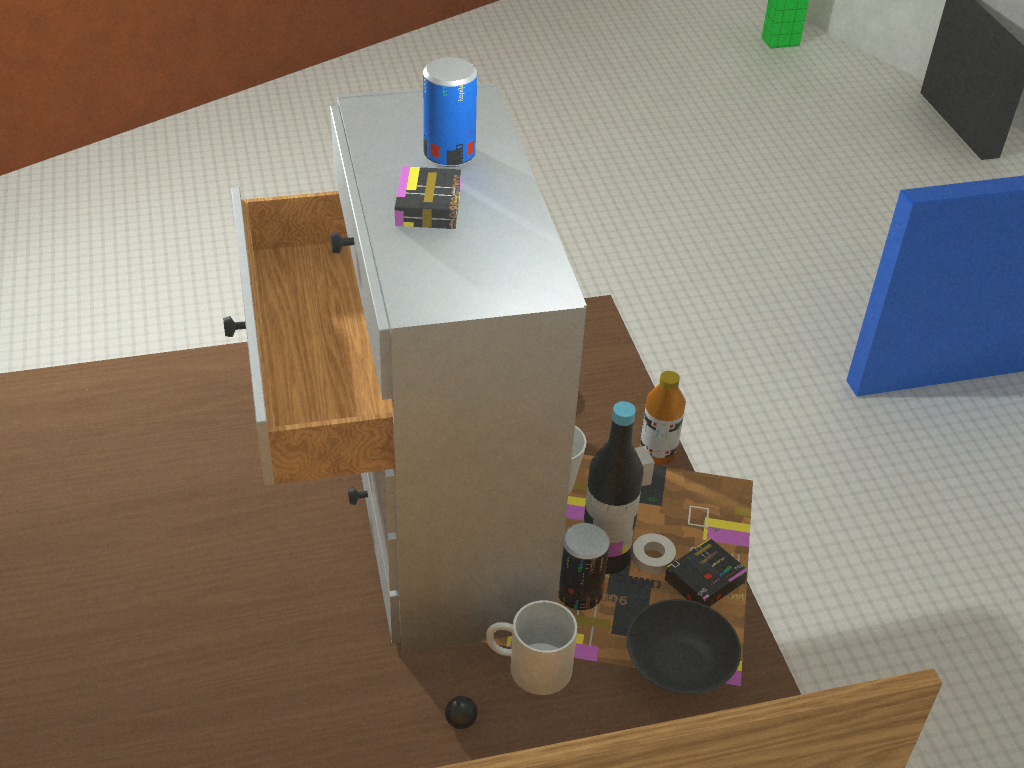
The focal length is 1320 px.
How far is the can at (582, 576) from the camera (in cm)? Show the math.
Real span: about 12.9 cm
Opposite edges: (579, 609), (588, 523)
Span in the image = sqrt((588 - 579)^2 + (609 - 523)^2) = 86 px
Depth = focal length * real span / span in the image = 1320 * 12.9 / 86 = 198.0 cm
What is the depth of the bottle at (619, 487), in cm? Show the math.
Real span: about 7.4 cm
Opposite edges: (588, 483), (640, 491)
Span in the image = sqrt((640 - 588)^2 + (491 - 483)^2) = 53 px
Depth = focal length * real span / span in the image = 1320 * 7.4 / 53 = 184.3 cm
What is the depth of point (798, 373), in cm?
322.4
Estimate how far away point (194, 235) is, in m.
3.545
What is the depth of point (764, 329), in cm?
334.3
